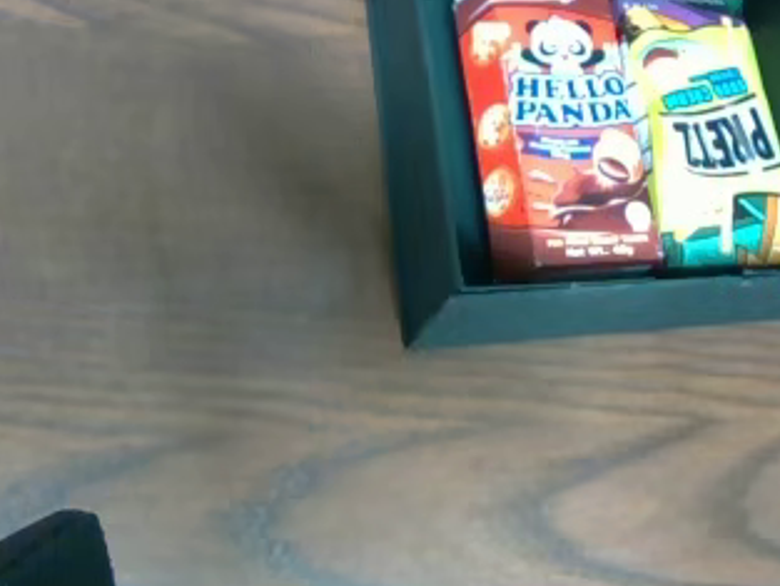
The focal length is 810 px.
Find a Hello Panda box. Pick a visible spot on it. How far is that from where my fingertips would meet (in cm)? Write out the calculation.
Where the fingertips would meet: at (467, 557), depth ~ 9.5 cm
Hello Panda box: at (559, 130), depth ~ 35.0 cm
Forward = object depth - fingertip depth = 35.0 - 9.5 = 25.5 cm
Right of the fingertips ~ 3.7 cm
Down from the fingertips ~ -9.4 cm
Straight-line distance = sqrt(forward**2 + right**2 + down**2) = sqrt(25.5**2 + 3.7**2 + (-9.4)**2) = 27.4 cm
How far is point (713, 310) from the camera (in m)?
0.360
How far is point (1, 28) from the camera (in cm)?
35.0
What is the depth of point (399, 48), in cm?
34.8
